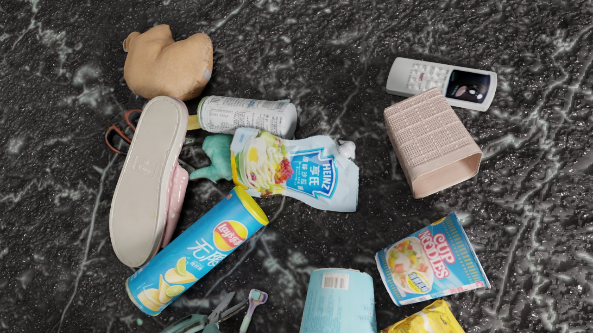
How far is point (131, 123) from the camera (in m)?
0.72
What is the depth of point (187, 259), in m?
0.58
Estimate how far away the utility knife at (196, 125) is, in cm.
70.9
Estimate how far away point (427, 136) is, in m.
0.52
